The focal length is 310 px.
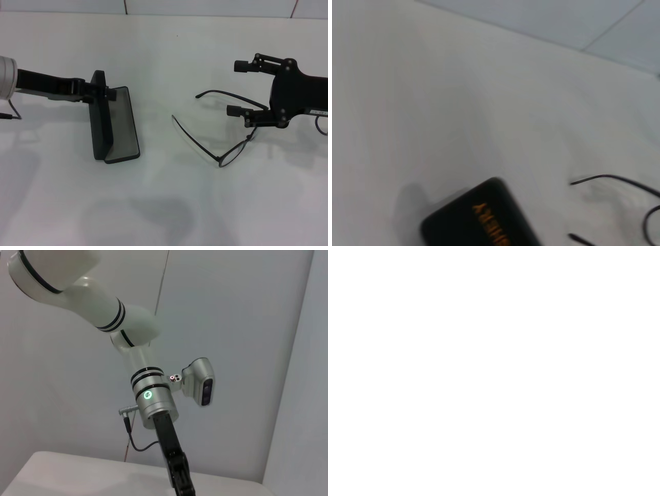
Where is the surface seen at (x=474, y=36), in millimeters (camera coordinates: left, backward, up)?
(24, -421, 118)

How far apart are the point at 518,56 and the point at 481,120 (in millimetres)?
163

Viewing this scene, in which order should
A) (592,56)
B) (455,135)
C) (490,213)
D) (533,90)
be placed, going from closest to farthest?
(490,213), (455,135), (533,90), (592,56)

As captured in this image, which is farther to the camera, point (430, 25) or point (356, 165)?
point (430, 25)

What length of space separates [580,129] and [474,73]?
19.0 cm

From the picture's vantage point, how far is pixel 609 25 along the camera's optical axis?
1.880 ft

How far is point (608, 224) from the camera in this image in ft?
1.28

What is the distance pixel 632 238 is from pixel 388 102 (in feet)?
1.13

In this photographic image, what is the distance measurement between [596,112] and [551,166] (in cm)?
19.4

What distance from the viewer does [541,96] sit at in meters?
0.45

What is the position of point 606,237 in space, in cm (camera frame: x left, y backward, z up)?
(-13.6, -37.5, -13.5)

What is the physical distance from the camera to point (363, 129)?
25.3 centimetres

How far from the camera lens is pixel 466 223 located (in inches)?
8.74

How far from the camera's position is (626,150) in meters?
0.52

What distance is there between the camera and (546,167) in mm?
372

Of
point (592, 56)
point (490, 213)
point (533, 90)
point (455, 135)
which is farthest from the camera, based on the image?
point (592, 56)

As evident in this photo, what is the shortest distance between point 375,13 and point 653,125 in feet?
1.87

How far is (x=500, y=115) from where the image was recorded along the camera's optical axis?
1.210 feet

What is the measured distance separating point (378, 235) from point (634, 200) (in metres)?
0.37

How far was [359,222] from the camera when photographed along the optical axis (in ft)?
0.71

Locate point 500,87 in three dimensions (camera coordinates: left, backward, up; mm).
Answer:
(-11, -397, 47)

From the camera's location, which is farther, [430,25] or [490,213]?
[430,25]

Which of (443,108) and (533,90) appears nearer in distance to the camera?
(443,108)
